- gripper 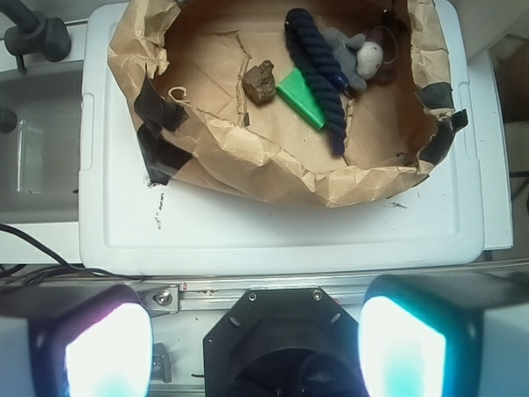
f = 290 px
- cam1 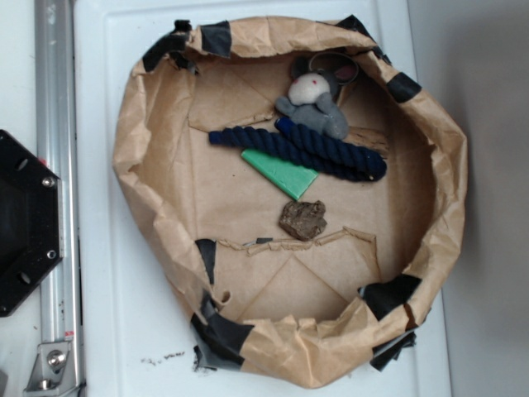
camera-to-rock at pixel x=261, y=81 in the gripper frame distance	28.7 cm
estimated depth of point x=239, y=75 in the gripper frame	29.6 cm
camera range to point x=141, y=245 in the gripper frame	29.2 cm
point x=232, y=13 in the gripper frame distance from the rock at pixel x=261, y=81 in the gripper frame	8.4 cm
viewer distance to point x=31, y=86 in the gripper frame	32.5 cm
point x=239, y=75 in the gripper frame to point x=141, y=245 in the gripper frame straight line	20.2 cm
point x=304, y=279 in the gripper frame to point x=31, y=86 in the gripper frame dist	40.0 cm
